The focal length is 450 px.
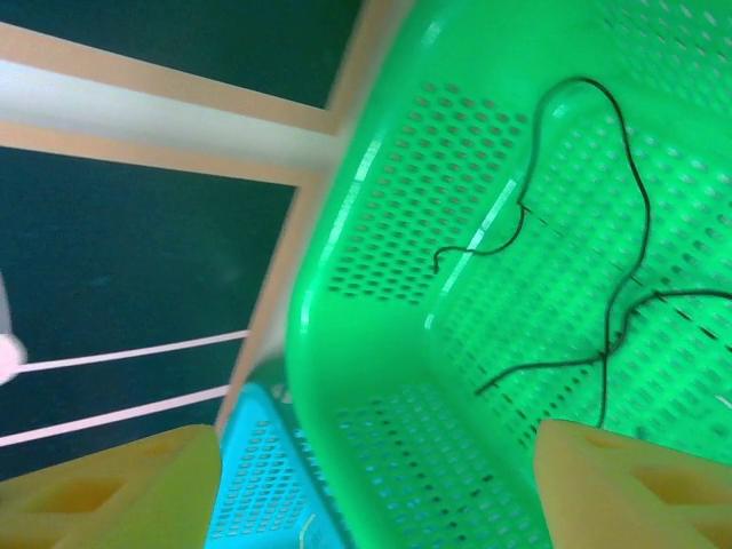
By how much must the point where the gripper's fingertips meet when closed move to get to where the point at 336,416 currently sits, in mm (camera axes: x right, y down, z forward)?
(-19, 47, 173)

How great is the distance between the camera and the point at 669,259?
20.0 cm

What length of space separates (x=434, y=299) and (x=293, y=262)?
95mm

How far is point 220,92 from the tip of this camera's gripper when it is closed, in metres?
0.164

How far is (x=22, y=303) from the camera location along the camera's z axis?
0.205m

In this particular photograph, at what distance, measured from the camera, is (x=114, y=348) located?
9.73 inches

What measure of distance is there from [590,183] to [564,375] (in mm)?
100

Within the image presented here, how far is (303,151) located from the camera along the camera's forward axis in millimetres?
230

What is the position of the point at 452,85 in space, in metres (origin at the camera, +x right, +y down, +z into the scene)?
(0.041, -0.091, 0.212)

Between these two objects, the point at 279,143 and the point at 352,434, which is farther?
the point at 352,434

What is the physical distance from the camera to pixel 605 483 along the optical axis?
0.219 feet

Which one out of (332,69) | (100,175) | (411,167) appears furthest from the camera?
(411,167)

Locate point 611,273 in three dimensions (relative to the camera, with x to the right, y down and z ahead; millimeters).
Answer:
(120, -3, 219)

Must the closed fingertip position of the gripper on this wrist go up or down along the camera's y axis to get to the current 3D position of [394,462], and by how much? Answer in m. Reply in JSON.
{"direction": "down", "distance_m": 0.068}

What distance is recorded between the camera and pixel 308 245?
0.850 ft

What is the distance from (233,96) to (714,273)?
8.57 inches

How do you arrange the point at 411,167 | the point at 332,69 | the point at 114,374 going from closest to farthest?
the point at 332,69 → the point at 411,167 → the point at 114,374

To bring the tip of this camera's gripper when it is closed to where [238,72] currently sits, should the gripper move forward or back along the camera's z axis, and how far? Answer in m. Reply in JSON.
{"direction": "forward", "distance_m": 0.097}

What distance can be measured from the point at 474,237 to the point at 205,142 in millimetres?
161

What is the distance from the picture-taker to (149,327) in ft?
0.822

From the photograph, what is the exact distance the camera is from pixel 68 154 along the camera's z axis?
6.94 inches

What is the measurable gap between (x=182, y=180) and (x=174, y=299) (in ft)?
0.238

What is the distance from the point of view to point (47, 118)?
0.165m

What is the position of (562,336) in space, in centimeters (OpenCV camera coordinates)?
(10.4, 3.1, 23.9)

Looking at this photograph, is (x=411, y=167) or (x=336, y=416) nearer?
(x=411, y=167)

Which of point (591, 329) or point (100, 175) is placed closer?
point (100, 175)

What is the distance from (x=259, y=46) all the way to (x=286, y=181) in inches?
2.65
